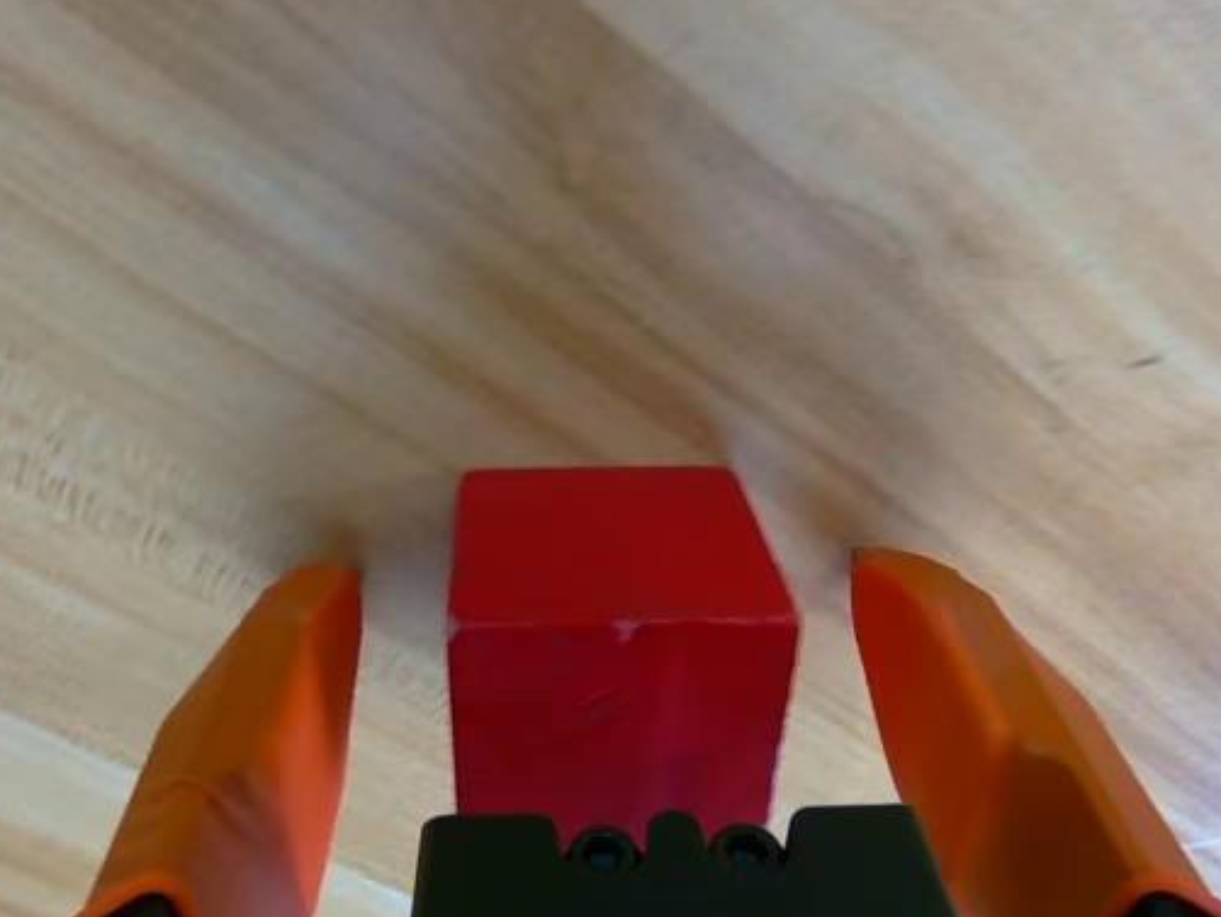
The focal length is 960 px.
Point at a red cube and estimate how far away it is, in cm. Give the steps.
Pixel: (626, 626)
Edge pixels: (451, 655), (794, 655)
Span in pixels = 794 - 451 = 343 px
Physical span ~ 3.9 cm
Depth = focal length * physical span / span in pixels = 960 * 3.9 / 343 = 10.9 cm
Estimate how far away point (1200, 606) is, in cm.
15.6
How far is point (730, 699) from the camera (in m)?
0.113
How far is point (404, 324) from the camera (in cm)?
12.8
